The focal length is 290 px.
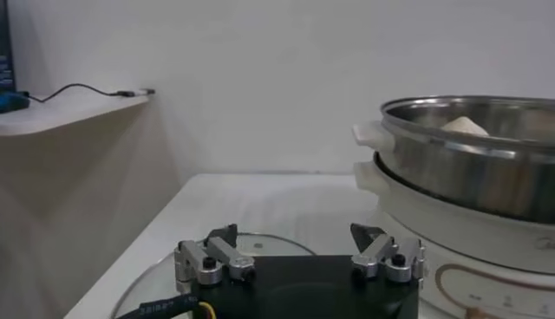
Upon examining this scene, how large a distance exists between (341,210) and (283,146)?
0.236m

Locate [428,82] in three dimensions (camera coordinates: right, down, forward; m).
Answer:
(0.335, -0.179, 0.639)

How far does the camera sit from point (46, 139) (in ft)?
2.511

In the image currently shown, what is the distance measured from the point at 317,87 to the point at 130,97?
0.424m

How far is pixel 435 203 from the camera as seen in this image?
0.951ft

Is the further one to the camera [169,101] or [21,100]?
[169,101]

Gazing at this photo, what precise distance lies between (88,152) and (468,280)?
877 millimetres

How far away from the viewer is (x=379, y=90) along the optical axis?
65.5 centimetres

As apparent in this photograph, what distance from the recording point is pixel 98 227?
0.858 meters

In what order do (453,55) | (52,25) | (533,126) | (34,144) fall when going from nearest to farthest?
(533,126) < (453,55) < (52,25) < (34,144)

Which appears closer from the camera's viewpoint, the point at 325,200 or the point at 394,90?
the point at 325,200

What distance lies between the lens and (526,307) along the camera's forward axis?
0.270 metres

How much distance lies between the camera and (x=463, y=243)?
285 millimetres

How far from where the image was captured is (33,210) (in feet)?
2.805

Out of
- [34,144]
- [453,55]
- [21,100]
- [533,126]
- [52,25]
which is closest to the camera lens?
[533,126]

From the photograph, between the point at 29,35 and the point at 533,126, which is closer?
the point at 533,126

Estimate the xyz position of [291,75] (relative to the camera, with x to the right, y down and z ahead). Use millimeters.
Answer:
(27, -200, 661)

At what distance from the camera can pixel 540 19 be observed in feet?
1.893

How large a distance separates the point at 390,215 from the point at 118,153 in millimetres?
711

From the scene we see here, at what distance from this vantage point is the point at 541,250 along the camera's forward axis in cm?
25.1

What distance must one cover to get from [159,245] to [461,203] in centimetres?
43.8

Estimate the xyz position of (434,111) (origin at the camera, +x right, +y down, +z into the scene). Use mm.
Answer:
(247, -81, 452)

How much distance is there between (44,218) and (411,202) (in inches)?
40.64
